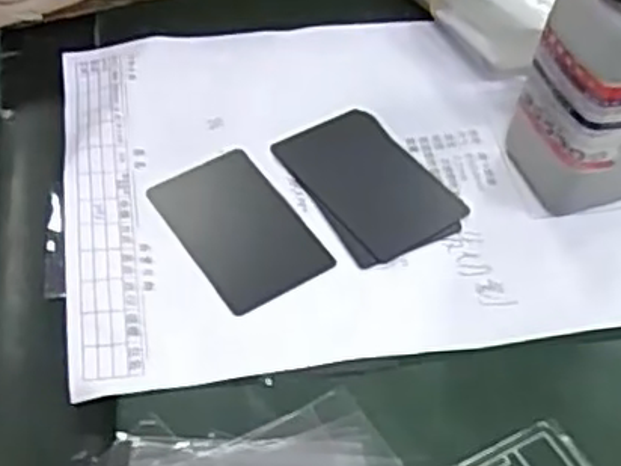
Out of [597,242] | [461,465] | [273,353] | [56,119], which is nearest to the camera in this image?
[461,465]

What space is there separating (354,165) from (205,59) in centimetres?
10.8

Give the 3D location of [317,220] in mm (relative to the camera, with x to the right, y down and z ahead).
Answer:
(3, -6, 425)

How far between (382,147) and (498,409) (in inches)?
5.96

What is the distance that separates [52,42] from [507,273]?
0.925 ft

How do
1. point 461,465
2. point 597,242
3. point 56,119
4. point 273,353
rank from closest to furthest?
point 461,465, point 273,353, point 597,242, point 56,119

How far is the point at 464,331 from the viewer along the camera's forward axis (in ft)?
1.280

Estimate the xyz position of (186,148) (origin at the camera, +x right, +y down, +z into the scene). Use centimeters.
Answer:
(-6.2, -4.2, 44.8)

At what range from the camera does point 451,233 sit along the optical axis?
1.389ft

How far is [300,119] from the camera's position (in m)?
0.464

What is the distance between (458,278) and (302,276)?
69mm

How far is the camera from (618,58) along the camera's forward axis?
365mm

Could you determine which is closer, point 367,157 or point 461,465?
point 461,465

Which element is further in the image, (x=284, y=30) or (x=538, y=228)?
(x=284, y=30)

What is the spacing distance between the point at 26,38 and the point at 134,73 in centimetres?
8.2

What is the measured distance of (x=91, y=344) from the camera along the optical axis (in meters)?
0.378

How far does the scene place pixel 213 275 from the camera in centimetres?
40.4

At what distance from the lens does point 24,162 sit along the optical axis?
45.1 cm

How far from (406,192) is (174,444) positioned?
0.539 feet

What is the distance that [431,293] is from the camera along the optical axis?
402 millimetres

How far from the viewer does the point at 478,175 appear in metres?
0.449

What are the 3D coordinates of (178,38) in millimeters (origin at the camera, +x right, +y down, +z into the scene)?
(-72, -106, 493)
